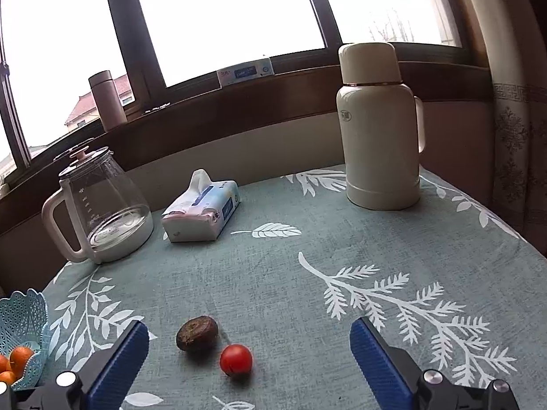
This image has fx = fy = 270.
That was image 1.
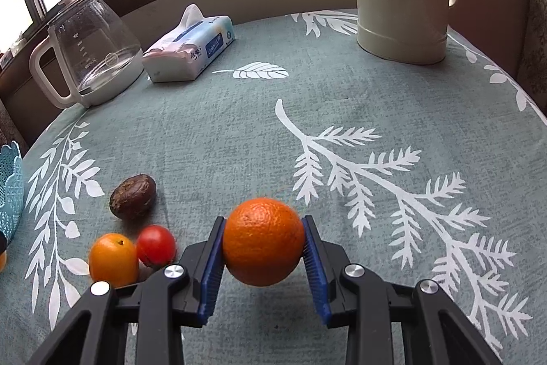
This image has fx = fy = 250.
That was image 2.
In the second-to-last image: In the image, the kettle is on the left.
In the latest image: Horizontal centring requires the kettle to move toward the right.
